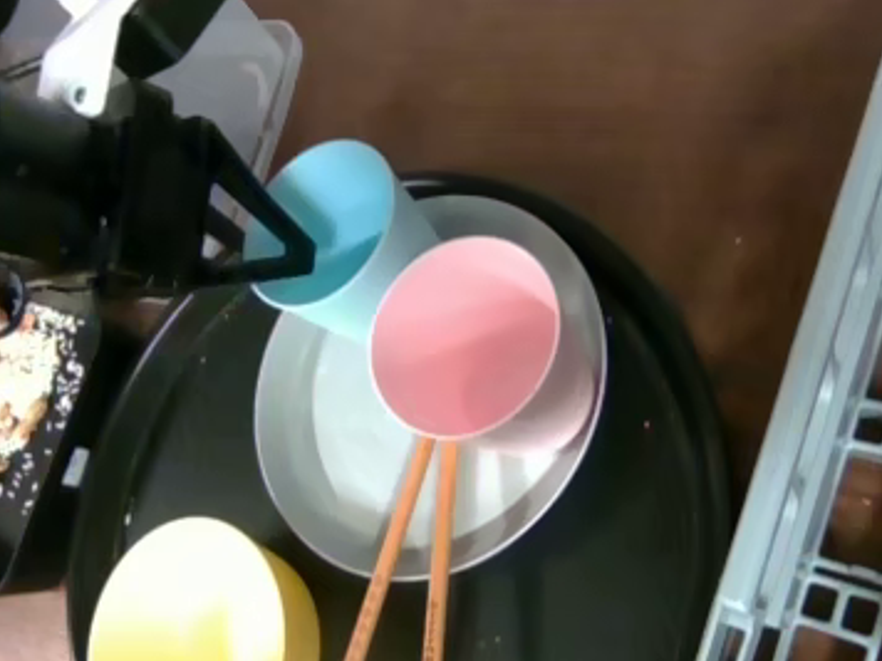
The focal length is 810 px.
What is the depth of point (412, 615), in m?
0.38
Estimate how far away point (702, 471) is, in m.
0.33
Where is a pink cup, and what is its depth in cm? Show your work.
Pixel: (481, 367)
Edge pixels: (481, 238), (481, 444)
Size in pixels = 444 - 238 = 206 px
Real size ≈ 7.8 cm
Distance = focal length * real size / size in pixels = 810 * 7.8 / 206 = 30.7 cm
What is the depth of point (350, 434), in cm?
41.4
